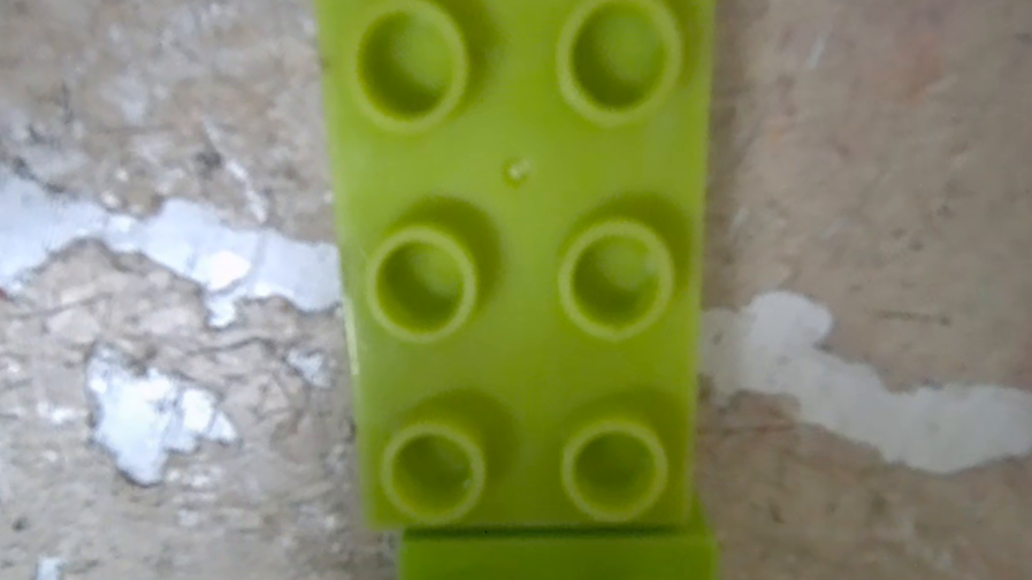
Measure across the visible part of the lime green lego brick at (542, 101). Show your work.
True size ≈ 3.1 cm
Edges: (326, 104), (709, 99)
Size in the image = √((709 − 326)² + (104 − 99)²) = 383 px
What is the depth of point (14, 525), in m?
0.089
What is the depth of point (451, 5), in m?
0.061
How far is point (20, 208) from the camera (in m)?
0.078
